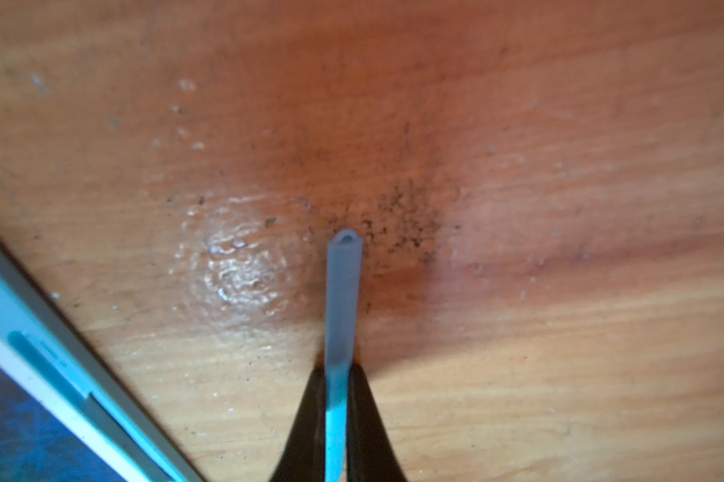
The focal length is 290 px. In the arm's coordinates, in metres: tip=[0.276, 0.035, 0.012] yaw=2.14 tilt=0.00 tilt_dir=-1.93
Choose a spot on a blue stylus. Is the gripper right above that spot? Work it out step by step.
Blue stylus: pixel (344, 252)
Going straight down, the gripper lands at: (340, 383)
Gap right in the picture ≈ 0.001 m
Gap up in the picture ≈ 0.049 m
Picture right, in the arm's axes = (cos(yaw), sin(yaw)) = (cos(2.14), sin(2.14)) = (-0.539, 0.842)
Picture up, in the arm's axes = (-sin(yaw), cos(yaw)) = (-0.842, -0.539)
Move = gap right × picture right + gap up × picture up = 0.001 × (-0.539, 0.842) + 0.049 × (-0.842, -0.539) = (-0.042, -0.026) m
Goal = tip + move = (0.276, 0.035) + (-0.042, -0.026) = (0.234, 0.009) m
Distance to move = √((-0.042)² + (-0.026)²) = 0.049 m
Lined up (within 0.02 m)? 0.049 ≥ 0.02, so no
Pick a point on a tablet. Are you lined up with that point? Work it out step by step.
Tablet: pixel (36, 416)
Going straight down, the gripper lands at: (340, 383)
Gap right in the picture ≈ -0.104 m
Gap up in the picture ≈ -0.014 m
Picture right, in the arm's axes = (cos(yaw), sin(yaw)) = (cos(2.14), sin(2.14)) = (-0.539, 0.842)
Picture up, in the arm's axes = (-sin(yaw), cos(yaw)) = (-0.842, -0.539)
Move = gap right × picture right + gap up × picture up = -0.104 × (-0.539, 0.842) + (-0.014) × (-0.842, -0.539) = (0.068, -0.080) m
Goal = tip + move = (0.276, 0.035) + (0.068, -0.080) = (0.344, -0.045) m
Distance to move = √(0.068² + (-0.080)²) = 0.105 m
Lined up (within 0.02 m)? 0.105 ≥ 0.02, so no
